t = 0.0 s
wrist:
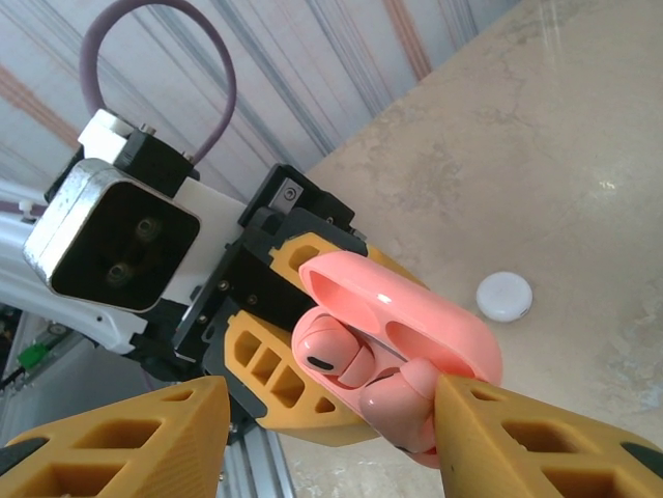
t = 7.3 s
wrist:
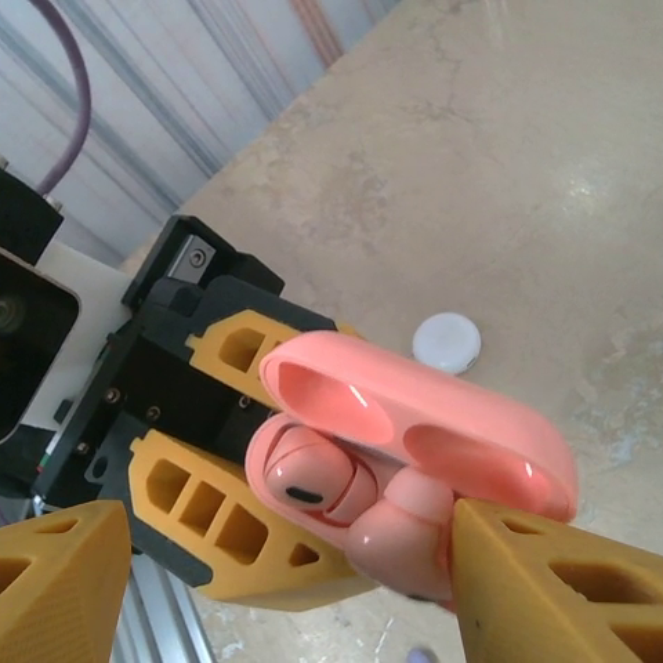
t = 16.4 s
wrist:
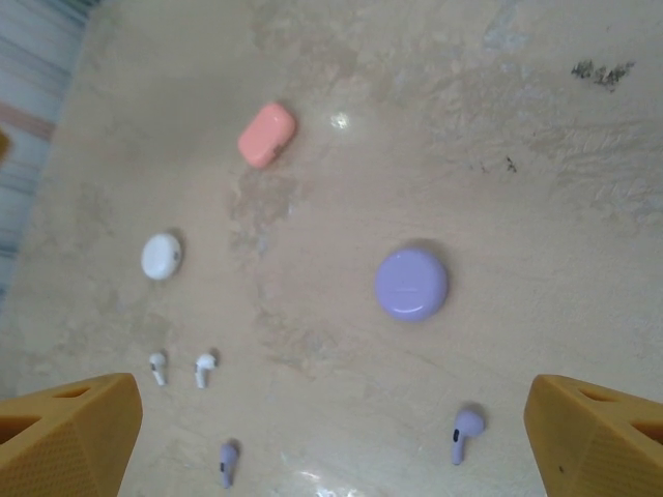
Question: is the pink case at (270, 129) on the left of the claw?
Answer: yes

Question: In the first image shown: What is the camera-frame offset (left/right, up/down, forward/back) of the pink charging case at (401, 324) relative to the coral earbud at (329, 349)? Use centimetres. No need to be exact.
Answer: right by 2 centimetres / up by 1 centimetre / back by 1 centimetre

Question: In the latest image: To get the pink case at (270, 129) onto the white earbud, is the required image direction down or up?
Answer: down

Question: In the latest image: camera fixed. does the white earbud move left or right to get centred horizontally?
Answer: right

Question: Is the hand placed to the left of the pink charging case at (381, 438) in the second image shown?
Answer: yes

